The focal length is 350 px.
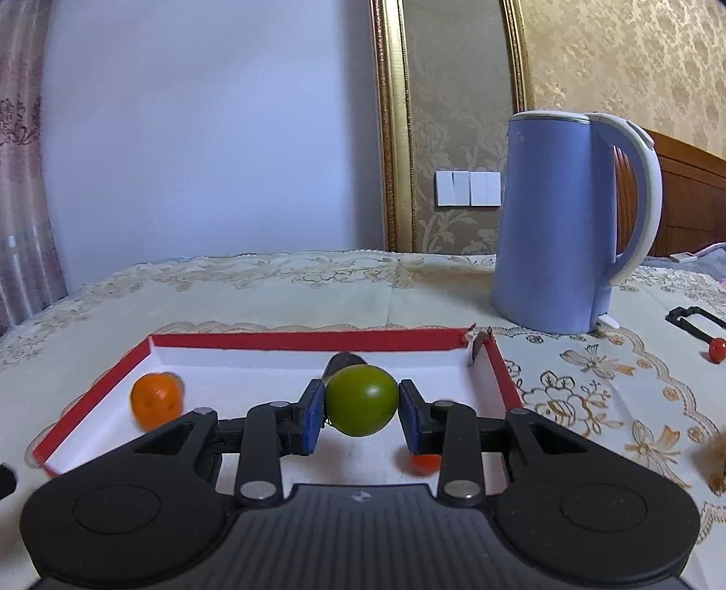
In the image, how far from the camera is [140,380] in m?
0.218

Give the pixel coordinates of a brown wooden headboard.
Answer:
(694, 190)

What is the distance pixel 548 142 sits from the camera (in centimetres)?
28.5

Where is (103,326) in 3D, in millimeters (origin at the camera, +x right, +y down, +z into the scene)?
(-393, 45, 417)

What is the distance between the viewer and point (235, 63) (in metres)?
0.788

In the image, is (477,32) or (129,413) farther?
(477,32)

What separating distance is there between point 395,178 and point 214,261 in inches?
18.44

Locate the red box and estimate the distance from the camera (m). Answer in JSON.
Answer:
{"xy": [290, 341], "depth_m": 0.299}

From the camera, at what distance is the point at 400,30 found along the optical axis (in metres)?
0.686

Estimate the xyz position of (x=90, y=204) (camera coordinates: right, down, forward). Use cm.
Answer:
(-94.6, -32.4, 90.3)

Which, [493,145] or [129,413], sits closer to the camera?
[129,413]

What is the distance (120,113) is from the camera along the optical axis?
805mm

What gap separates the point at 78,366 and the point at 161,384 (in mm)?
222

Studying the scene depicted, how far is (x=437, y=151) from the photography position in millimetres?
815

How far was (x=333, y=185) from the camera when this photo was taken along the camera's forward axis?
36.68 inches

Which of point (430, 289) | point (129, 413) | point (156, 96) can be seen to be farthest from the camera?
point (156, 96)

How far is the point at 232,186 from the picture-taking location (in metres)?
0.920

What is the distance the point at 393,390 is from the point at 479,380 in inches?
5.93

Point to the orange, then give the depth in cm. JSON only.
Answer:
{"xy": [157, 400], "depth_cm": 21.1}

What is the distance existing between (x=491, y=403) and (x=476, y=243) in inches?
29.05
